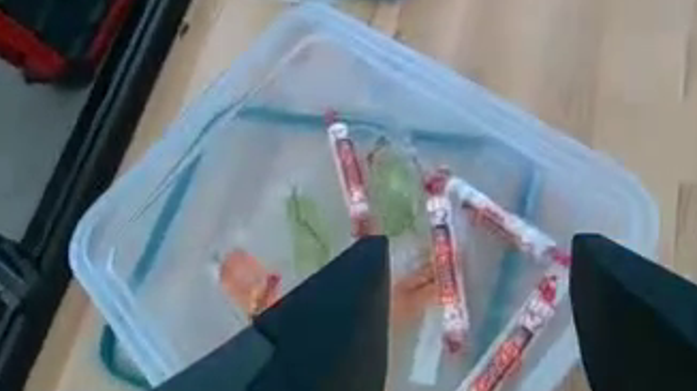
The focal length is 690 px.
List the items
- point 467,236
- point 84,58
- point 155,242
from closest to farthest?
point 467,236 → point 155,242 → point 84,58

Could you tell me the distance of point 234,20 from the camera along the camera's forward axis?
50.4 cm

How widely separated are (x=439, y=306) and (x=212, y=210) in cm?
16.9

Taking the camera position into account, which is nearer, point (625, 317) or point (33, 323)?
point (625, 317)

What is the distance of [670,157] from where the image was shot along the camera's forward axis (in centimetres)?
32.5

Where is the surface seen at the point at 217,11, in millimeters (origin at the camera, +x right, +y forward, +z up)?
(-96, 515, 136)

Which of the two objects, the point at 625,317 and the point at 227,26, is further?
the point at 227,26

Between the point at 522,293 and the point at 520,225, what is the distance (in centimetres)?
3.2

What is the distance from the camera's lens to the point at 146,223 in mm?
432

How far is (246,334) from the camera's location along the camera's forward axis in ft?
0.243

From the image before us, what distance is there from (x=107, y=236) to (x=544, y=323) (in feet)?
0.702

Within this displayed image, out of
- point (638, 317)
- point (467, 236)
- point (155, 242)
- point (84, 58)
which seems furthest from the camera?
point (84, 58)

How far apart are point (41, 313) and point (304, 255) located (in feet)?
0.618

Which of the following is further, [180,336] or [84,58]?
[84,58]

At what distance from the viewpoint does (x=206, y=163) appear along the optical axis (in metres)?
0.446

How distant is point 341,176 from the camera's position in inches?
15.05

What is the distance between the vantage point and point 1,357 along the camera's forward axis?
437 mm

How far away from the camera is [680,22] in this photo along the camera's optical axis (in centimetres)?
35.5

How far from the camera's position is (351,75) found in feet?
1.421

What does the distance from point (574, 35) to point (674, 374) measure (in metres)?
0.343

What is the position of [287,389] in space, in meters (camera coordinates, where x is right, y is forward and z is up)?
(-0.005, 0.062, -0.017)

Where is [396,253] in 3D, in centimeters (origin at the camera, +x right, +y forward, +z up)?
(2.4, 34.2, -2.8)

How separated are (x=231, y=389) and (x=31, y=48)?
1.590 metres
